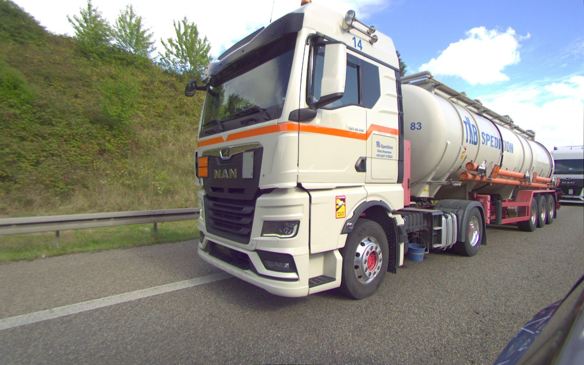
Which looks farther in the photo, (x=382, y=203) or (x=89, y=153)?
(x=89, y=153)

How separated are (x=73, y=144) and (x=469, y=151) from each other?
12755 millimetres

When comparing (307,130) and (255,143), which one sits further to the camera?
(255,143)

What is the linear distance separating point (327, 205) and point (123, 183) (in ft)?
34.2

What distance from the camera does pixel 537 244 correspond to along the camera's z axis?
7.30 m

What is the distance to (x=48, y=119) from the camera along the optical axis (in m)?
11.1

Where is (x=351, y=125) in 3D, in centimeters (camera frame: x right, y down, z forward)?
(76, -61, 360)

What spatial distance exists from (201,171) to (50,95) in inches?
507

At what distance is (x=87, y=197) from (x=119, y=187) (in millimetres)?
1163

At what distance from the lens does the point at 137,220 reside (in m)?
7.20

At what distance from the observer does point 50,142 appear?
10.5 meters

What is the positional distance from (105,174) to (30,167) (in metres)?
2.32

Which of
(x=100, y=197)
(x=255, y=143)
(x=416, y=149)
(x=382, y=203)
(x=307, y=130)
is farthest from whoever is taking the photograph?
(x=100, y=197)

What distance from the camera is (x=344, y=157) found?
11.6 ft

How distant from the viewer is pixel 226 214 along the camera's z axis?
4.03m

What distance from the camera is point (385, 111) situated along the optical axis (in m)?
4.07

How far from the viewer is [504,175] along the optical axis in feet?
26.8

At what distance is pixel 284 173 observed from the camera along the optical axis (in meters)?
3.11

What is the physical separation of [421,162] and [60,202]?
34.4ft

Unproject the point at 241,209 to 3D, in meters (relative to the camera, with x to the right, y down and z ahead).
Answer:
(-0.57, 0.36, 3.74)

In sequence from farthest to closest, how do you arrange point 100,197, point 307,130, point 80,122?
point 80,122 > point 100,197 > point 307,130

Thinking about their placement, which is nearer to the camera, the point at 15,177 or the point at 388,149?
the point at 388,149

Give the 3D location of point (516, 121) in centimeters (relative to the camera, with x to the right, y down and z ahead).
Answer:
(750, -181, 991)
